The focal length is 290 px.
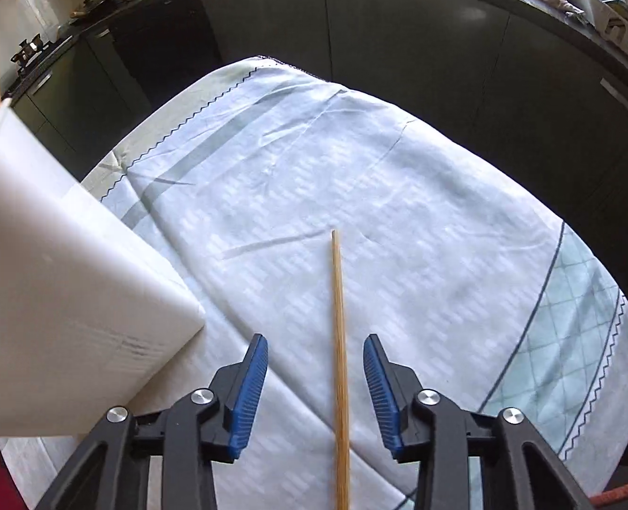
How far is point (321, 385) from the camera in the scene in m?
0.15

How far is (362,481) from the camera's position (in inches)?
4.80

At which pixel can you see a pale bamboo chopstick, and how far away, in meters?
(338, 387), 0.145 meters

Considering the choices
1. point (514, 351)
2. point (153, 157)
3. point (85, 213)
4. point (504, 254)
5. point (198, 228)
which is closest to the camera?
point (85, 213)

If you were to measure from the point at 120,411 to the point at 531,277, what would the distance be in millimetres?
231

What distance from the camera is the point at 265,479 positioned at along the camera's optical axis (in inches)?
4.98

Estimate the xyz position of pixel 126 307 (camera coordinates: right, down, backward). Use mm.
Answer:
(-77, 20, -99)

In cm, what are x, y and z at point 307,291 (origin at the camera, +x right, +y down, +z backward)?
(-0.4, 2.1, -17.0)

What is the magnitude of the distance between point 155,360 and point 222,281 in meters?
0.07

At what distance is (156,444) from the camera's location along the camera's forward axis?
6.1 cm

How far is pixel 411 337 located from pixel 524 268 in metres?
0.10

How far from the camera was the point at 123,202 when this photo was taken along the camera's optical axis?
0.22 m

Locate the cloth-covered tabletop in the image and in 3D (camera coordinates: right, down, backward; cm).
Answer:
(411, 199), at (6.7, -3.9, -18.9)

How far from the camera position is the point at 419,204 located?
0.615ft

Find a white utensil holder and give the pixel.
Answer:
(48, 303)

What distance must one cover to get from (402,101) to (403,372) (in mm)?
758

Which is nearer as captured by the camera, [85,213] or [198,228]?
[85,213]

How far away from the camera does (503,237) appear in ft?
0.56

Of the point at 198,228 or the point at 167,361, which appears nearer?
the point at 167,361

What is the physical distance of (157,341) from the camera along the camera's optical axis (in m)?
0.13
